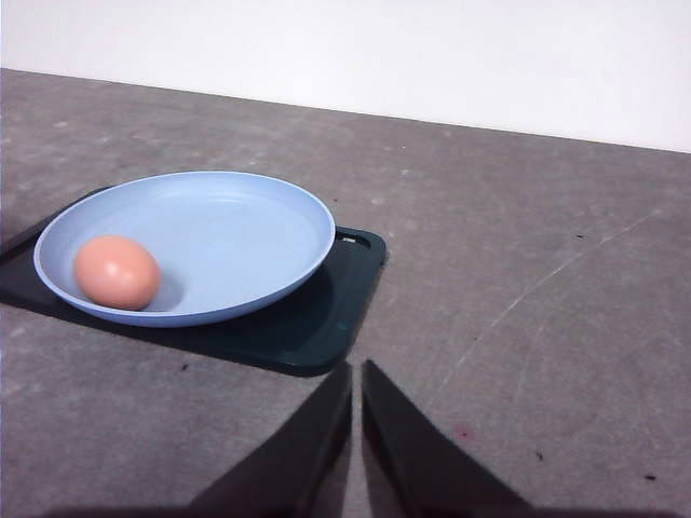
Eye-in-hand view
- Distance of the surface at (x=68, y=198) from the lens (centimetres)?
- 44.1 centimetres.
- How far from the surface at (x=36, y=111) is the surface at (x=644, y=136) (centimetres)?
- 79.6 centimetres.
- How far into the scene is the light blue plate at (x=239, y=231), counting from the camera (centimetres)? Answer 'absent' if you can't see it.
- 38.9 centimetres.
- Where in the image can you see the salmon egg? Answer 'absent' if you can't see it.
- (x=117, y=273)
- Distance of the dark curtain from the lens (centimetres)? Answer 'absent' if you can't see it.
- absent
